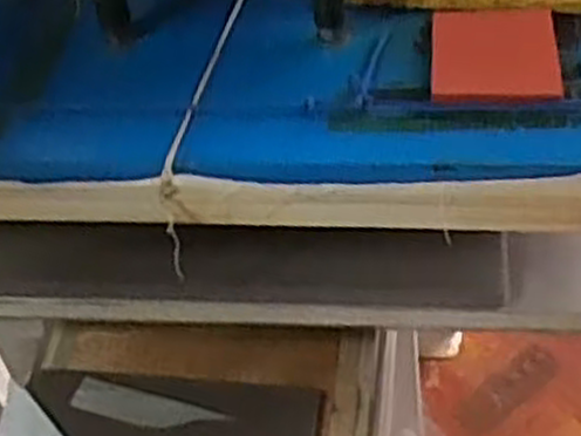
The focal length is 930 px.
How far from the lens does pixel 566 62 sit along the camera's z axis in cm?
56.8

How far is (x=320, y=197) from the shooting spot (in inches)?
21.62

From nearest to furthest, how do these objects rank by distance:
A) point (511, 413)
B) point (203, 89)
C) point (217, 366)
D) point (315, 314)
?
point (203, 89)
point (315, 314)
point (217, 366)
point (511, 413)

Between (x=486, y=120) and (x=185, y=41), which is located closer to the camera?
(x=486, y=120)

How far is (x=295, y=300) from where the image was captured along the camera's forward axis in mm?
644

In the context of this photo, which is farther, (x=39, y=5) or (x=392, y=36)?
(x=39, y=5)

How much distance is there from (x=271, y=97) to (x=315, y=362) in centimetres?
23.5

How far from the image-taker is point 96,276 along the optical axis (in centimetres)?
66.8

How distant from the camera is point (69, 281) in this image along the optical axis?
26.40 inches

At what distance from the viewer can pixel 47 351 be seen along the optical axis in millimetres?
762

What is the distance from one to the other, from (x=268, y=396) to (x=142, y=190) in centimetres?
20.2

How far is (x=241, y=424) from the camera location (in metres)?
0.676

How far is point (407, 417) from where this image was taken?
1208 mm

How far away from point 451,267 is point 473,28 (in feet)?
0.530

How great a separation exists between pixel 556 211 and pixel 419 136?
89 millimetres

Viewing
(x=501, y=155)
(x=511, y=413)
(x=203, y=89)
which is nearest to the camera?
(x=501, y=155)

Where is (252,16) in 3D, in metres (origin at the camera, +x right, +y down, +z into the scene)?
(-0.025, -0.131, 0.597)

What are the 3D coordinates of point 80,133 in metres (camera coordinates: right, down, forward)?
(-0.131, -0.054, 0.583)

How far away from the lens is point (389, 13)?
0.623 meters

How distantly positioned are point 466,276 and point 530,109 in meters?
0.135

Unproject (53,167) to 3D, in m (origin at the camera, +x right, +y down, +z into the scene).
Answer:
(-0.144, -0.031, 0.567)

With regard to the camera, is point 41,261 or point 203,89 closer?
point 203,89

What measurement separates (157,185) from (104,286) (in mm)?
142
